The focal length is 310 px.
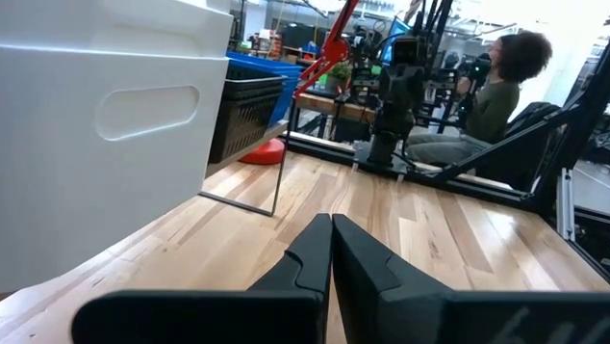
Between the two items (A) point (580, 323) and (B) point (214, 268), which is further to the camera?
(B) point (214, 268)

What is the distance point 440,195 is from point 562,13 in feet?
11.475

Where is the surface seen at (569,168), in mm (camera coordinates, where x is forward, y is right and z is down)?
(644, 555, -8)

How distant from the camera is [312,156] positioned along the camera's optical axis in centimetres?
78.1

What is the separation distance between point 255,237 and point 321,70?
0.413 m

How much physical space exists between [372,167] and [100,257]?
560 mm

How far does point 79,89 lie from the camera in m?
0.094

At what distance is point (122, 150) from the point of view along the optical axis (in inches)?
4.58

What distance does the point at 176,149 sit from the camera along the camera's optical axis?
0.147m

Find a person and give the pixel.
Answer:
(497, 91)

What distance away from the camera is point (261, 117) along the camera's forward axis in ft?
0.889

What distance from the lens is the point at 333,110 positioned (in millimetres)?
1790

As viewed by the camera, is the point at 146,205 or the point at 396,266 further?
the point at 146,205

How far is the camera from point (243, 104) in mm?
229

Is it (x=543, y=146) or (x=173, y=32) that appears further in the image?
(x=543, y=146)

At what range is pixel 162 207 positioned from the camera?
15.2 cm

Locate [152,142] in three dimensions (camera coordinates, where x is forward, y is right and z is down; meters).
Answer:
(0.130, -0.064, -0.012)

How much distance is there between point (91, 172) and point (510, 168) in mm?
823
